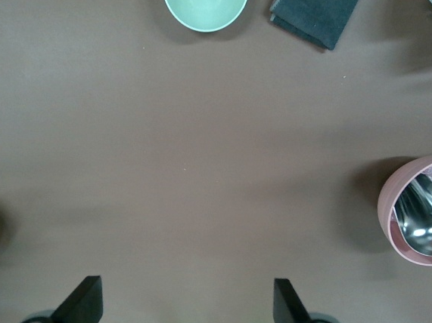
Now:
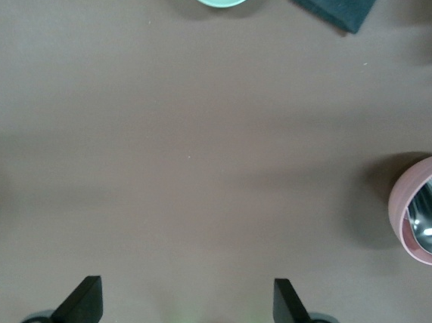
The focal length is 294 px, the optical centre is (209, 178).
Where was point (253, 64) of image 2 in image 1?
[240, 81]
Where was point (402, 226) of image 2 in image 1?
[390, 226]
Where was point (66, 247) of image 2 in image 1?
[70, 260]
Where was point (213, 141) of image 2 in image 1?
[207, 154]
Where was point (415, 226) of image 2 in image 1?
[404, 228]
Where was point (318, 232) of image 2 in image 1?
[313, 238]
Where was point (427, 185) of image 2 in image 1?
[412, 188]
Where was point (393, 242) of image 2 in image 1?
[387, 245]
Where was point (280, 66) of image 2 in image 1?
[265, 82]
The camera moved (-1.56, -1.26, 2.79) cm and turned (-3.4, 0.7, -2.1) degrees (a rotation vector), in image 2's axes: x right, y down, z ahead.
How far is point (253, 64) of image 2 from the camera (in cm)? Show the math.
In image 1: (240, 81)
Lens distortion: small
Corrected for the turn = (240, 81) rotated by (3.4, -0.7, 2.1) degrees = (241, 63)
Shift in x = 241 − 253 = -12 px
Pixels from centre = 241 − 209 = 32 px
Depth = (focal length × move right − pixels from centre × move ahead) / shift = (294 × (-1.56) − 32 × 2.79) / (-12) = (-458.64 − 89.28) / (-12) = -547.92 / (-12) = 45.7 cm
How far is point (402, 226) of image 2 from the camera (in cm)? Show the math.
In image 1: (390, 226)
Lens distortion: small
Corrected for the turn = (390, 226) rotated by (3.4, -0.7, 2.1) degrees = (382, 214)
Shift in x = 382 − 402 = -20 px
Pixels from centre = 382 − 209 = 173 px
Depth = (focal length × move right − pixels from centre × move ahead) / shift = (294 × (-1.56) − 173 × 2.79) / (-20) = (-458.64 − 482.67) / (-20) = -941.31 / (-20) = 47.1 cm
